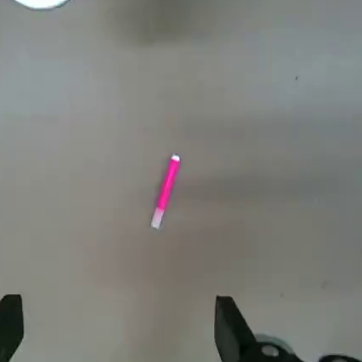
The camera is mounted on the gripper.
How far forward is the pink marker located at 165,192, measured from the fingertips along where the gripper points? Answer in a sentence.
To be level with the pink marker located at 165,192, the gripper must still advance 42.0 cm.
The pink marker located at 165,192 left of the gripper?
No
